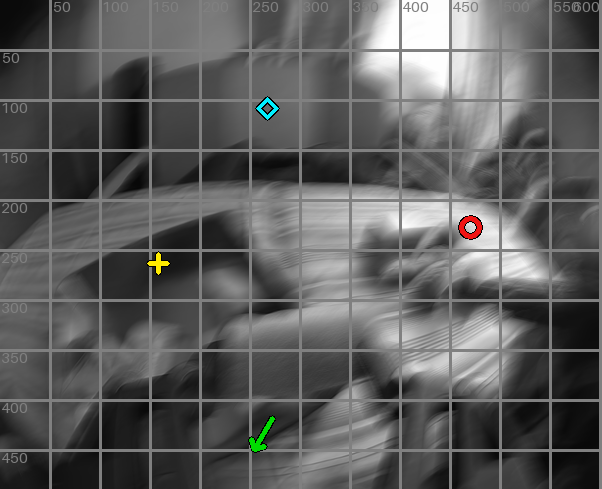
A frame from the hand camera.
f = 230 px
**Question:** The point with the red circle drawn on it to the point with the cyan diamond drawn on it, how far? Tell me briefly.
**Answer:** Roughly 86.3 centimetres.

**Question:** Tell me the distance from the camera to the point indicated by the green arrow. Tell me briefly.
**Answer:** Estimated at 15.6 centimetres.

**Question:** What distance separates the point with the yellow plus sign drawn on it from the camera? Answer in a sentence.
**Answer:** The depth is 30.5 centimetres.

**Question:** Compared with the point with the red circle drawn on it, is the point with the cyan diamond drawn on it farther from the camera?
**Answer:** yes

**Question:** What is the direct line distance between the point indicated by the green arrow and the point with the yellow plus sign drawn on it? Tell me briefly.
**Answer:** Roughly 27.9 centimetres in a straight line.

